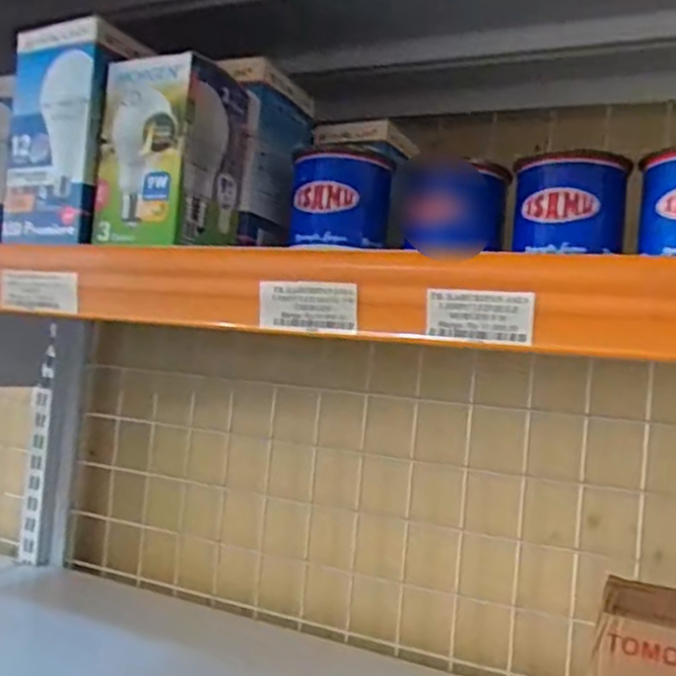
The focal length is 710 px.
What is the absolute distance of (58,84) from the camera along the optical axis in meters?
0.426

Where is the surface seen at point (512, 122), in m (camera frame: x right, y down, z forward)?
(0.169, -0.208, 0.684)

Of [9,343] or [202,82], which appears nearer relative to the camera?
[202,82]

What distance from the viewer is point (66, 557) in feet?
2.829

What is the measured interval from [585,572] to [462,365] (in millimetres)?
220

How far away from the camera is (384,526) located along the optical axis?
700 mm

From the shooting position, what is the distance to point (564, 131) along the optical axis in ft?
2.150

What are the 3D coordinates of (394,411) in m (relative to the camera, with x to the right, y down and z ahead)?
(0.057, 0.073, 0.706)

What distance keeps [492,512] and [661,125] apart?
0.379 metres

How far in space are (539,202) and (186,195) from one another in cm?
20.2

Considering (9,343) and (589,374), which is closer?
(589,374)

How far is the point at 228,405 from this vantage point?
776 millimetres

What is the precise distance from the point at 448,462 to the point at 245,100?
15.45 inches

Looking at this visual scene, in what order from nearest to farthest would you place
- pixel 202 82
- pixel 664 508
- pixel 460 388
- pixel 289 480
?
pixel 202 82
pixel 664 508
pixel 460 388
pixel 289 480

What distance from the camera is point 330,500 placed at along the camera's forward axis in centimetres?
73.1

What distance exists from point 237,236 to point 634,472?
401mm

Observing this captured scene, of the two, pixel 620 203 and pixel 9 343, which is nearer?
pixel 620 203

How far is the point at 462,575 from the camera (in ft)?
2.189

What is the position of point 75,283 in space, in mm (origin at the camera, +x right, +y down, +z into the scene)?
(-149, -31, 402)

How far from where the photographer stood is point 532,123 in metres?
0.682

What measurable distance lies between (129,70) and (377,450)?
0.431 m

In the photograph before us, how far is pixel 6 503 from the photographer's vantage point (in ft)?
3.217

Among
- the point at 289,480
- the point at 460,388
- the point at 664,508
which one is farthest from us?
the point at 289,480
